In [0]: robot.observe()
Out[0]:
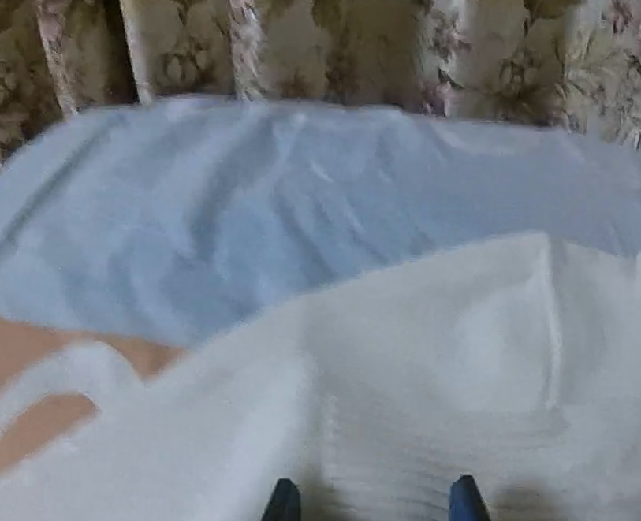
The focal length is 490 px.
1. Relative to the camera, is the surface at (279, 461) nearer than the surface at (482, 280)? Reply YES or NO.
YES
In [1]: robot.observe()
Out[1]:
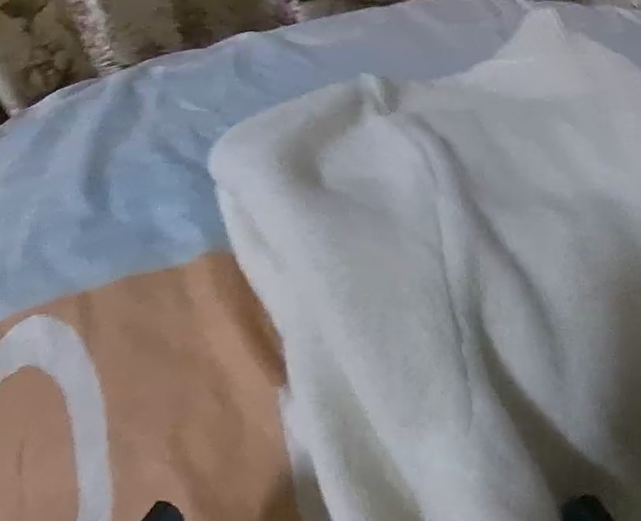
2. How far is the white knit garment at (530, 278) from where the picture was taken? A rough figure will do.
The camera is 11 centimeters from the white knit garment at (530, 278).
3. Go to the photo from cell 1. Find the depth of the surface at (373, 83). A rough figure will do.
It's roughly 18 centimeters from the lens.
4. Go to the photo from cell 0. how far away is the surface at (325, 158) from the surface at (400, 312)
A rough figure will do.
About 13 centimeters, straight-line.
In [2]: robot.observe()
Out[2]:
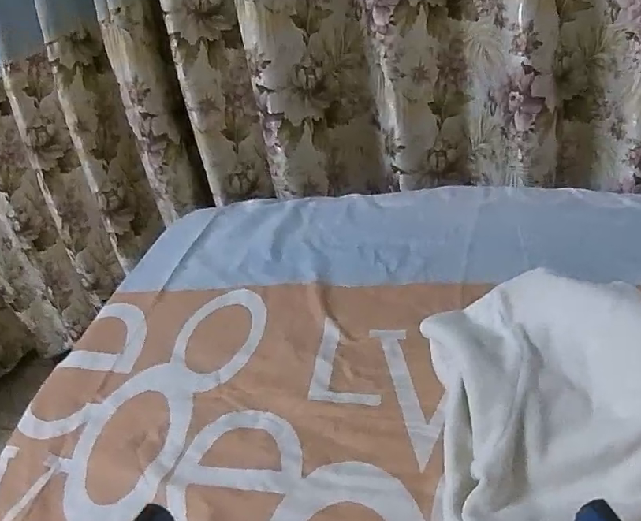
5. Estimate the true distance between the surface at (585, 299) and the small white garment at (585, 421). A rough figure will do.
Close to 10 centimeters.
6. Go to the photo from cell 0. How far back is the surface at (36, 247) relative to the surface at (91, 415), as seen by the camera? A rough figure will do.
Something like 8 centimeters.
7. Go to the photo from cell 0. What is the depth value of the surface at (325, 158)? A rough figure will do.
Estimated at 29 centimeters.
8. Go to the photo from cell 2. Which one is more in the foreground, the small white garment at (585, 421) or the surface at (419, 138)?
The small white garment at (585, 421) is nearer.
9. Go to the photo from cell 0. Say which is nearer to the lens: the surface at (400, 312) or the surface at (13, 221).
The surface at (400, 312) is in front.
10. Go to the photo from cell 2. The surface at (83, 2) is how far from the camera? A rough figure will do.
Around 81 centimeters.
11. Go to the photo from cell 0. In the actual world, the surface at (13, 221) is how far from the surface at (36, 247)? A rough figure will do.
Straight line: 4 centimeters.
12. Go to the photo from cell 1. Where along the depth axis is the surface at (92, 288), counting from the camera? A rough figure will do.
I'd estimate 19 centimeters.
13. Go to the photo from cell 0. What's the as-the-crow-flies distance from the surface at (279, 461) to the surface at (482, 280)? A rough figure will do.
It comes to 11 centimeters.
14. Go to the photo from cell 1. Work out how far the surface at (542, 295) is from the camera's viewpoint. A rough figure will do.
About 10 centimeters from the camera.
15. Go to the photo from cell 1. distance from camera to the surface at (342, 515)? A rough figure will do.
Estimated at 9 centimeters.
